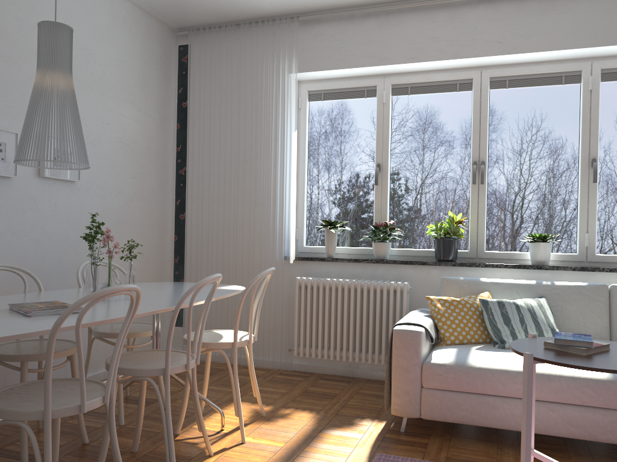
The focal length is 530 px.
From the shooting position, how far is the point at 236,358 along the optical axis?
288 cm

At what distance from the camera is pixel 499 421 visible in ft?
9.15

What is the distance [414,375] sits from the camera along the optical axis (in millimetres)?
2942

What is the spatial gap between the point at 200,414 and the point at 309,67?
291 cm

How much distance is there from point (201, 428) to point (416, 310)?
1780 millimetres

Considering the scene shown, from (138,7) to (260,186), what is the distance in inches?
67.9

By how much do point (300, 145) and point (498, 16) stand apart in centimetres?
181

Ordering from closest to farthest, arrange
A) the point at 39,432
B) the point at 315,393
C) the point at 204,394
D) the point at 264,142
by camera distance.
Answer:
1. the point at 39,432
2. the point at 204,394
3. the point at 315,393
4. the point at 264,142

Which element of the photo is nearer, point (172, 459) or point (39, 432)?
point (172, 459)

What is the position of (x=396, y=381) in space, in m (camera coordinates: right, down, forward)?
(0.49, 0.79, 2.98)

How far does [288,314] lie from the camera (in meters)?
4.33

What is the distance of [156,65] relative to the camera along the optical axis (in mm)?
4523

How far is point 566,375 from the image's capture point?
271cm

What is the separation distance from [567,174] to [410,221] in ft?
3.95

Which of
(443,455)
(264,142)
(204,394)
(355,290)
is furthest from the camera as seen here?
(264,142)

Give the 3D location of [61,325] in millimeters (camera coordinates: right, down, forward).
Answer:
(-840, 291, 1819)

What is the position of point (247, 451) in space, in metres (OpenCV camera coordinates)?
(-0.31, 1.07, 2.71)

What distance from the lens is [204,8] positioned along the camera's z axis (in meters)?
4.26

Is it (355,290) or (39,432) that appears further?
(355,290)

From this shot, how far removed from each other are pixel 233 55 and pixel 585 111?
2780 mm

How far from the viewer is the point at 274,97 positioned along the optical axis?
14.3 feet

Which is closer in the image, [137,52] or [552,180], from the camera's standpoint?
[552,180]

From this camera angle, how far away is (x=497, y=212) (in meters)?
4.12
